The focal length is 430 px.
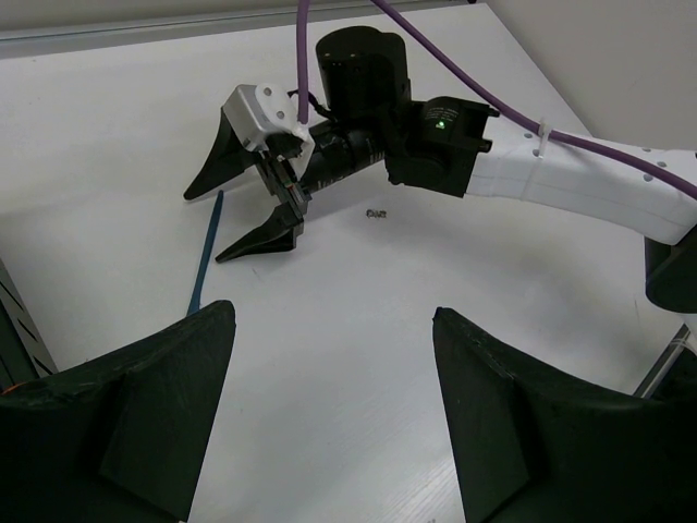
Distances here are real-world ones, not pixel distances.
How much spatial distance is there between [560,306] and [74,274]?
0.582m

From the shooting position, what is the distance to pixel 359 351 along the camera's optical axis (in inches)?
17.71

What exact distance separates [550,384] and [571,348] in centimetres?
56.4

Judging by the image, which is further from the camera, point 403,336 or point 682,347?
point 682,347

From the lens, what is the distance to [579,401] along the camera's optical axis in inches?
2.54

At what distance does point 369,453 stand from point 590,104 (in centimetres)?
77.6

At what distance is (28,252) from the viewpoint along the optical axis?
1.201ft

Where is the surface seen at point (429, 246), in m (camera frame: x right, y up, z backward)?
(0.103, 0.024, -0.545)

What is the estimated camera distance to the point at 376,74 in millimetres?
345

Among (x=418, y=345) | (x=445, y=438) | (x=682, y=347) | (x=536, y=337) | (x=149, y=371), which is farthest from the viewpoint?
(x=682, y=347)

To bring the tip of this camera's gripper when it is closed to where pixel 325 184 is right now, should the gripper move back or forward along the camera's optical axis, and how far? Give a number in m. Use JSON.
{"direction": "forward", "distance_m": 0.248}

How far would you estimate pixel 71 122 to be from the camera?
1.406 ft

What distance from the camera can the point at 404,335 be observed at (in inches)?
18.84

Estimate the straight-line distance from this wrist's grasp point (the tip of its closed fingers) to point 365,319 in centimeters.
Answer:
32.2

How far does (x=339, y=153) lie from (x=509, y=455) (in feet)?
1.118

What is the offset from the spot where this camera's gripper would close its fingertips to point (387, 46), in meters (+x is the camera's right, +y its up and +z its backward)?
(0.037, 0.190, -0.188)

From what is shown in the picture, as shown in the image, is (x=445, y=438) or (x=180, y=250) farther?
(x=445, y=438)

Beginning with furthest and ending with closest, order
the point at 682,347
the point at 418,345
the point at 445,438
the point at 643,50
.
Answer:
the point at 643,50
the point at 682,347
the point at 418,345
the point at 445,438

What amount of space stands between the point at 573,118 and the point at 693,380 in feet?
1.646

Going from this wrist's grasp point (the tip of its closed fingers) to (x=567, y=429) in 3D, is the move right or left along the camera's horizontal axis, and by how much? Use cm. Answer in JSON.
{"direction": "right", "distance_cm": 3.4}

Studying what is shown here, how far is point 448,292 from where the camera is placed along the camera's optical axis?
527 mm

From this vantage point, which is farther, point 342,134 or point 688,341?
point 688,341

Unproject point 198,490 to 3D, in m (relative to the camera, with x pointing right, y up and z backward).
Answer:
(-0.122, -0.183, -0.344)

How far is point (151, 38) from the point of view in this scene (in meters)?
0.515

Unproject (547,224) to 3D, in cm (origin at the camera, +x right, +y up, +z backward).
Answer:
(30.6, 6.2, -65.5)

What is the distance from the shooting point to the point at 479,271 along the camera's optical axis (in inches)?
22.09

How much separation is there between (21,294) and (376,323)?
1.075 feet
